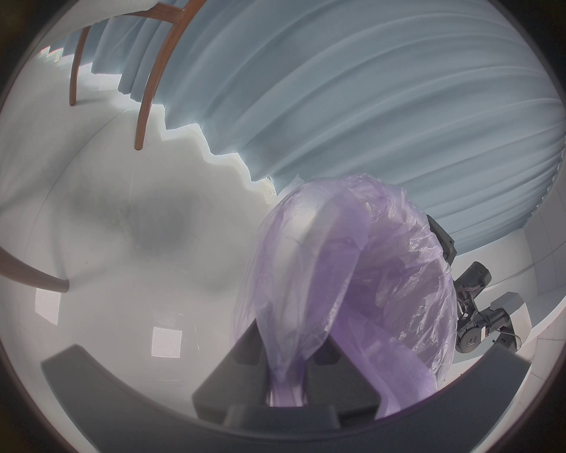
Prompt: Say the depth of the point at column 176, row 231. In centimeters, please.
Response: 38.6 cm.

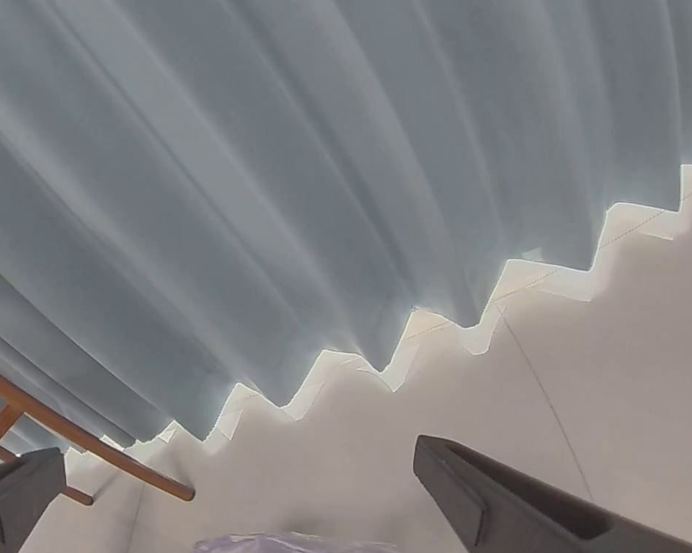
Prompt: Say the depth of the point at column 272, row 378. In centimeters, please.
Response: 66.9 cm.

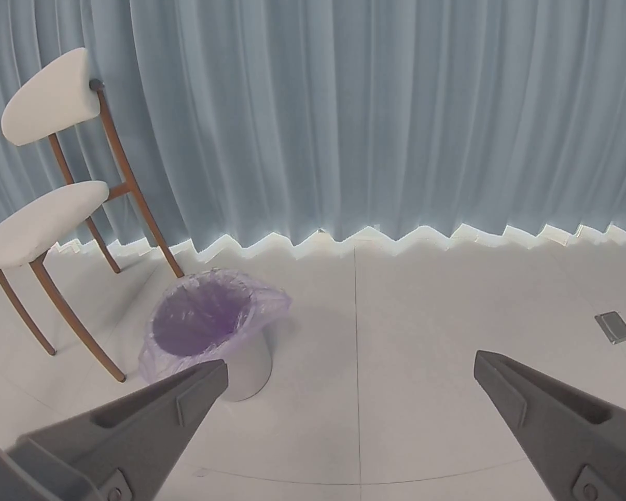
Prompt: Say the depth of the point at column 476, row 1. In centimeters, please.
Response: 45.7 cm.

